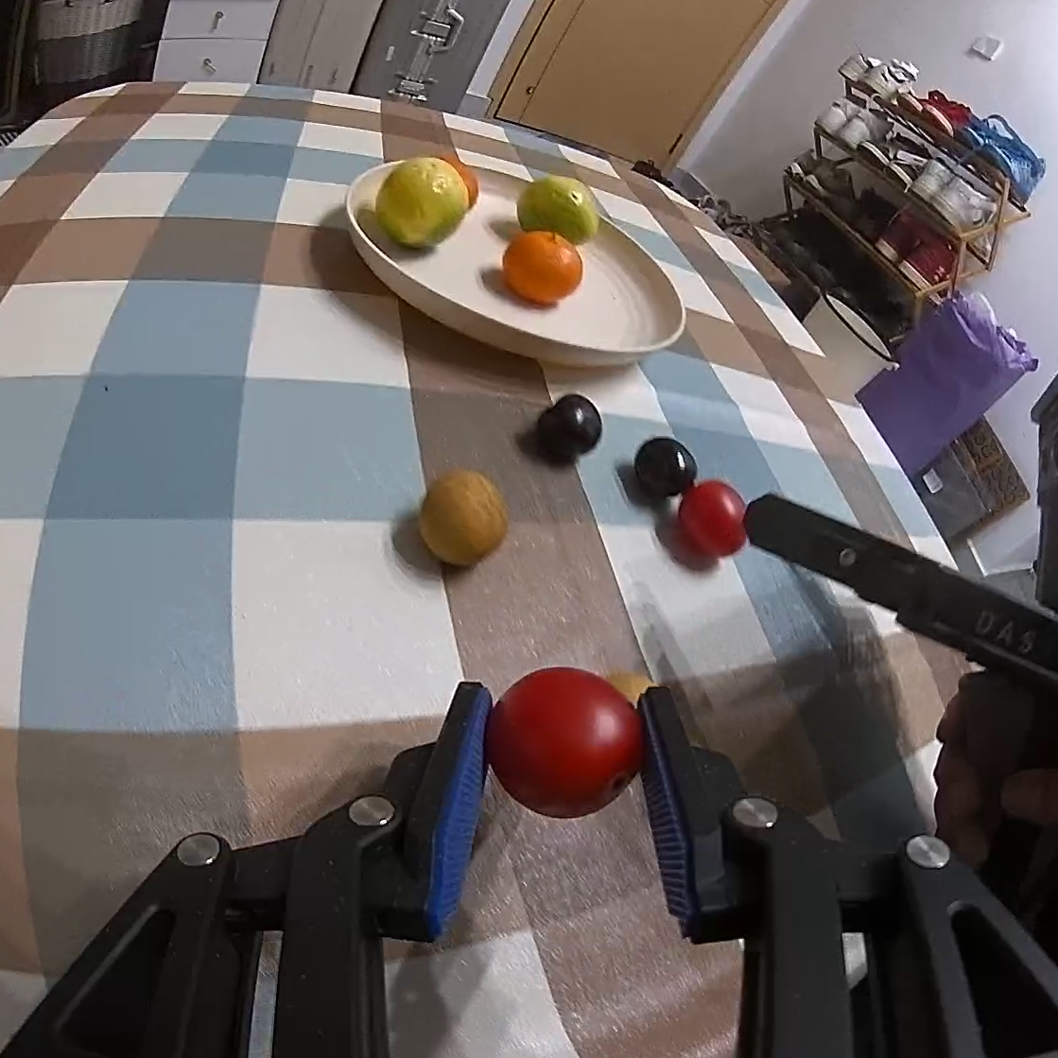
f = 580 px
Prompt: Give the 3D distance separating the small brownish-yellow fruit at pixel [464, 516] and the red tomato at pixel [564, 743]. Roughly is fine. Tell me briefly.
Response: Looks like 9 centimeters.

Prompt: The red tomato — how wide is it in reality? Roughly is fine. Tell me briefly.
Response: Something like 3 centimeters.

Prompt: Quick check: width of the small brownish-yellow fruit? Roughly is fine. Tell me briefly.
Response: 3 centimeters or so.

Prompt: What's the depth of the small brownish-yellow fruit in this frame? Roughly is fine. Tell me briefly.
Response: Maybe 17 centimeters.

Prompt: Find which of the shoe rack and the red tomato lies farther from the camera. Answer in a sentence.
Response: The more distant is the shoe rack.

